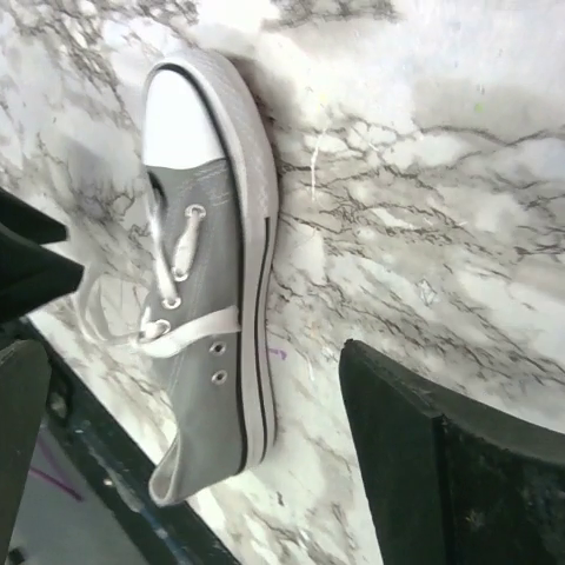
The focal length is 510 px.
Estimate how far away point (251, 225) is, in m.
0.255
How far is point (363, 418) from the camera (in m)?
0.127
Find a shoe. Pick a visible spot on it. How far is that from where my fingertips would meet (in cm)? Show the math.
Where the fingertips would meet: pixel (192, 350), depth ≈ 14.9 cm
Shoe: pixel (212, 200), depth ≈ 25.0 cm
Forward = object depth − fingertip depth = 25.0 − 14.9 = 10.1 cm
Right of the fingertips ≈ 0.6 cm
Down from the fingertips ≈ -6.0 cm
Straight-line distance = √(forward² + right² + down²) = √(10.1² + 0.6² + (-6.0)²) = 11.8 cm
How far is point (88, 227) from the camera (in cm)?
43.1
